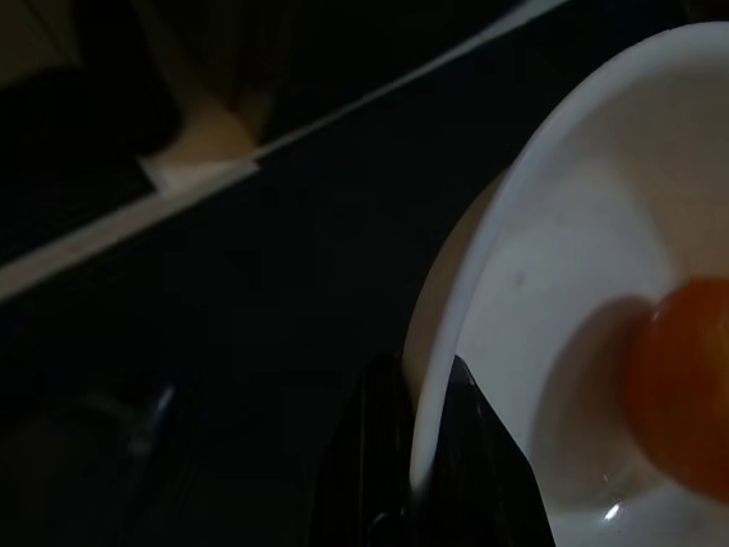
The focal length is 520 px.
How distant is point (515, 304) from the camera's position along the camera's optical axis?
12.4 centimetres

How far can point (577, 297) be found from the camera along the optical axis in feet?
0.44

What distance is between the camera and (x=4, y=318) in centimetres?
54.9

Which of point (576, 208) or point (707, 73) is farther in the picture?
point (576, 208)

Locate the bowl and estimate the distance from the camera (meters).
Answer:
(593,343), 0.140 meters

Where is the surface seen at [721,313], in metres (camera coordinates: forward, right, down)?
(0.129, 0.090, 0.010)

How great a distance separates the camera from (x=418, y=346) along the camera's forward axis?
81 millimetres

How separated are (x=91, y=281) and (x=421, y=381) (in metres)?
0.60

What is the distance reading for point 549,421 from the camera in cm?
13.6

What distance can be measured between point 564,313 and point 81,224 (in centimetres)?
58.9

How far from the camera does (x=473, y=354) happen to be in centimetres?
11.7

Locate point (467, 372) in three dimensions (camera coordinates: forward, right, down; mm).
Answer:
(86, 17, 17)

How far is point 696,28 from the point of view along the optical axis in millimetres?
83

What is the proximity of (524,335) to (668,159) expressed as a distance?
0.06 metres

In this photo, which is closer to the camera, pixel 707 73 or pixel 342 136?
pixel 707 73

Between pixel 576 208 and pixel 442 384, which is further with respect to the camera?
pixel 576 208

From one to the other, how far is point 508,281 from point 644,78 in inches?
2.03

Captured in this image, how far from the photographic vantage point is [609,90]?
7.7 cm
